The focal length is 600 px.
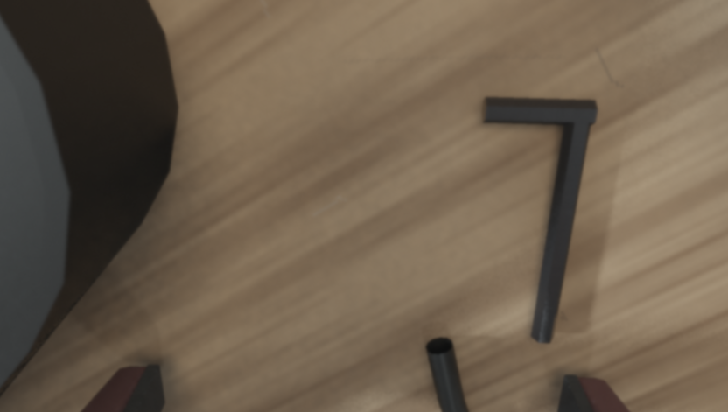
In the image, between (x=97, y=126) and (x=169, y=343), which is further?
(x=169, y=343)

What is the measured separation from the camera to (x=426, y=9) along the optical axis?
84mm

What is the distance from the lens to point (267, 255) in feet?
0.330

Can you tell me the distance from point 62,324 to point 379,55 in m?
0.074

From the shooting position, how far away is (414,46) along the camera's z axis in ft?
0.283

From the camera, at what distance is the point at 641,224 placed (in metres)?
0.096

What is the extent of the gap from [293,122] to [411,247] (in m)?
0.028

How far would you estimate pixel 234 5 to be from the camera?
0.085 metres

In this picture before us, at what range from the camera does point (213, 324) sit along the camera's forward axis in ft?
0.349

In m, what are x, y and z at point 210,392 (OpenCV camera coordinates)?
(-0.029, 0.035, 0.113)

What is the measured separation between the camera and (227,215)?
0.098 m

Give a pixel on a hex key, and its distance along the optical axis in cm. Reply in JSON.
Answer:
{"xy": [563, 191], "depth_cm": 9.0}

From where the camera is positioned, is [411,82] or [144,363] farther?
[144,363]

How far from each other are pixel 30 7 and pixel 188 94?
3.3cm

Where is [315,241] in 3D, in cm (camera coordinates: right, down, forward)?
(-0.8, 0.6, 9.9)

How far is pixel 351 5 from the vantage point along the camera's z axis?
0.084 meters

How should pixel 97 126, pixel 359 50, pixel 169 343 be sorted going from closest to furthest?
1. pixel 97 126
2. pixel 359 50
3. pixel 169 343
